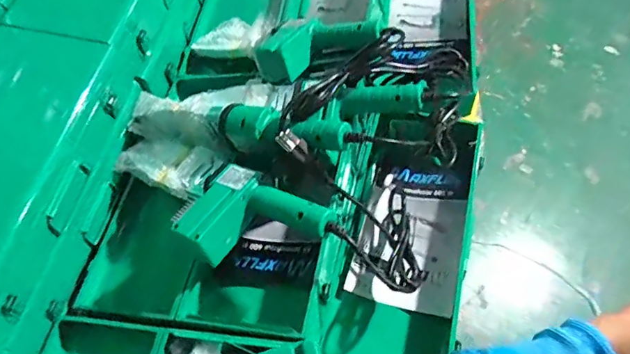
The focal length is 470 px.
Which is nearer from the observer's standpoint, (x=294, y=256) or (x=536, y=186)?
(x=294, y=256)

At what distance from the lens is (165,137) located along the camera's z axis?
2.171 ft

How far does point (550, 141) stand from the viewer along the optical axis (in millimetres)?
1461

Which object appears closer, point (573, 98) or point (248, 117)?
point (248, 117)

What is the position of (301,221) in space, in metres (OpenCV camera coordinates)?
(-0.014, 0.046, 0.484)

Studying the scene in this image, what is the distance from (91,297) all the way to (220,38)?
0.414 meters

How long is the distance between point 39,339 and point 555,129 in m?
1.455

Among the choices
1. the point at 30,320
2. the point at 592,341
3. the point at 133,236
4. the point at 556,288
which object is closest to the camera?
the point at 592,341

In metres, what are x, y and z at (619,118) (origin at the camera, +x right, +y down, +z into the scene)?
(0.977, -0.188, 1.453)

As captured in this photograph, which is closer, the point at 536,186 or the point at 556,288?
the point at 556,288

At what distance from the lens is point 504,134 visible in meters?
1.476

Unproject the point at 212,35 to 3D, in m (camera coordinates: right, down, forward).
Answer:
(-0.160, -0.223, 0.760)

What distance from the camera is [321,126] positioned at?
522mm

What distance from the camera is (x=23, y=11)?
70.7 cm

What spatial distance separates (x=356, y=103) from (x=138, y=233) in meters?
0.338

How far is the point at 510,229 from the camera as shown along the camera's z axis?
135.1 cm

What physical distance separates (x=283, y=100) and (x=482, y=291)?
0.951 metres

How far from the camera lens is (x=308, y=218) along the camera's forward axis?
48.0cm

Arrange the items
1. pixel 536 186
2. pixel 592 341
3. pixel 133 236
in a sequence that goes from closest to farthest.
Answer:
1. pixel 592 341
2. pixel 133 236
3. pixel 536 186

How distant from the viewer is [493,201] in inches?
56.18

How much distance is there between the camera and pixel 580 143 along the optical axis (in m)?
1.449

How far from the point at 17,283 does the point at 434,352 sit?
0.532 metres

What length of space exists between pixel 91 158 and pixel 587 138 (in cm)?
141.8
